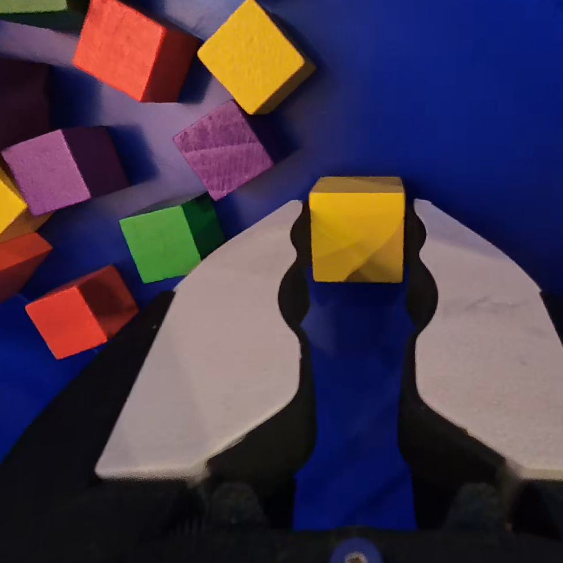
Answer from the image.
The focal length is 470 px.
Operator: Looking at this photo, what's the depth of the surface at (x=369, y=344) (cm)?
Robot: About 16.1 cm from the camera.
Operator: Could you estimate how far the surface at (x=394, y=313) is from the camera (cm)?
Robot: 15.4 cm.
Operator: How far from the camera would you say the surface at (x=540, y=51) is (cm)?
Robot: Roughly 11.3 cm from the viewpoint.
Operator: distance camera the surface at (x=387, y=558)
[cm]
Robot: Somewhere near 5.1 cm.
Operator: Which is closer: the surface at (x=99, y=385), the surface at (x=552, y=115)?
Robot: The surface at (x=99, y=385) is in front.
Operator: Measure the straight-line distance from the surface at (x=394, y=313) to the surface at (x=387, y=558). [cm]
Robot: I'd say 10.8 cm.
